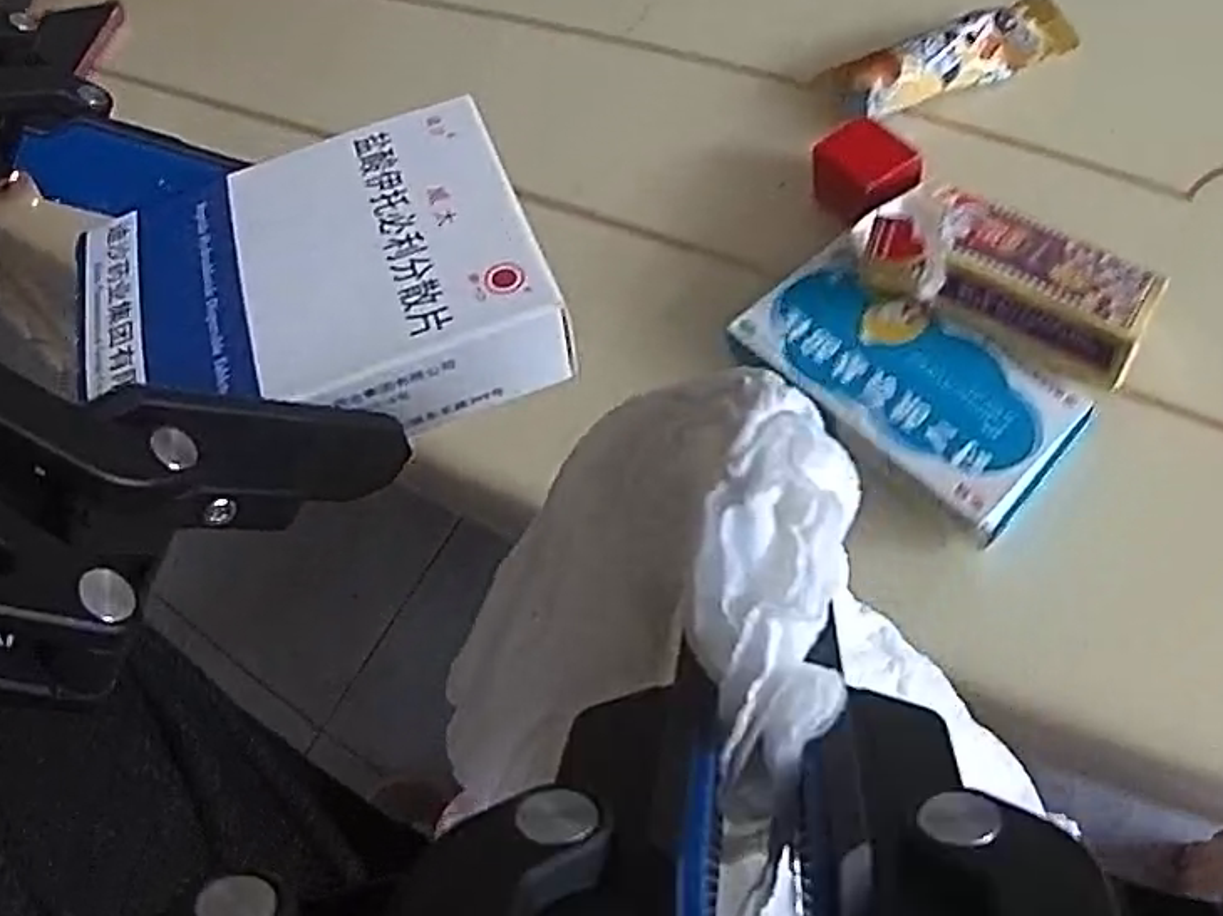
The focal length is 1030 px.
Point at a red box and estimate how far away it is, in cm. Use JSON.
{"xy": [866, 164], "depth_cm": 37.3}
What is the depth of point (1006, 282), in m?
0.32
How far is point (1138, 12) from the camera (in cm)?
45.6
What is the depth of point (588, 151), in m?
0.43
